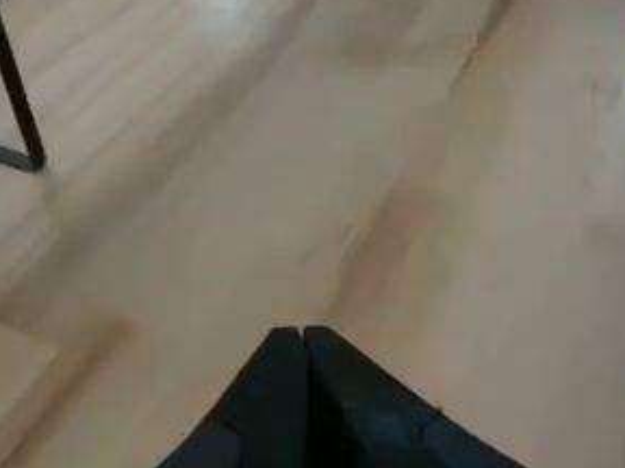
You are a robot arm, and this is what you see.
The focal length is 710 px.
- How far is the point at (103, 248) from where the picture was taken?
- 13.3 in
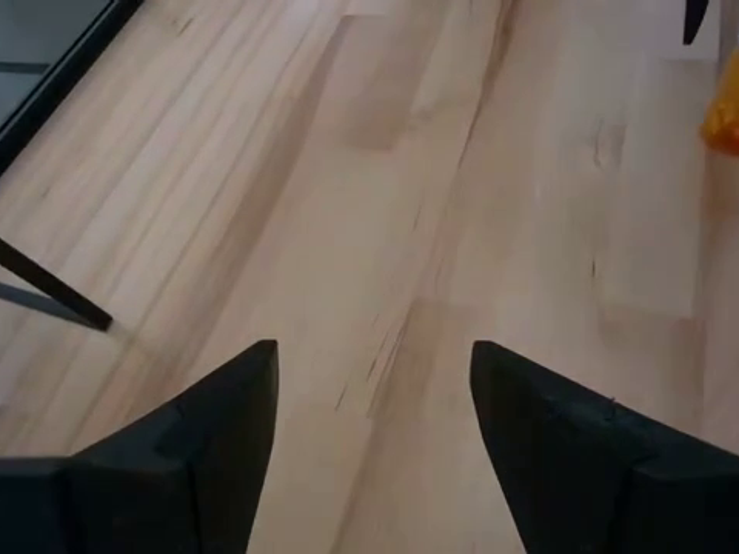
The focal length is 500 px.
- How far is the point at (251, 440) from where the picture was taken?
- 3.2 in
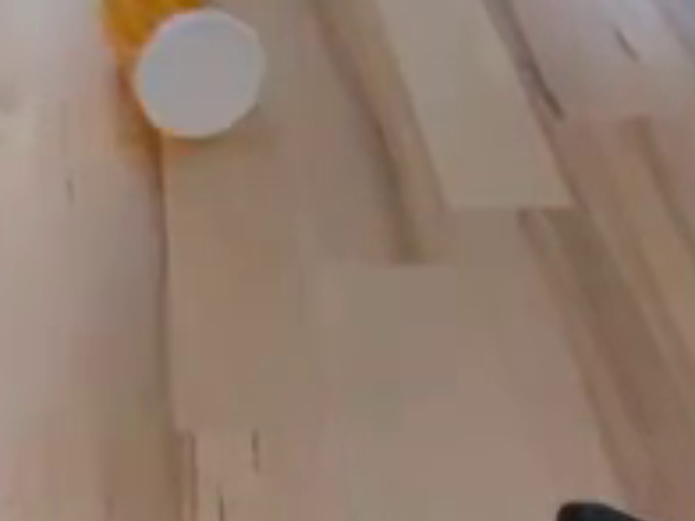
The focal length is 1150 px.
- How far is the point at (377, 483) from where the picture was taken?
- 11.7 in
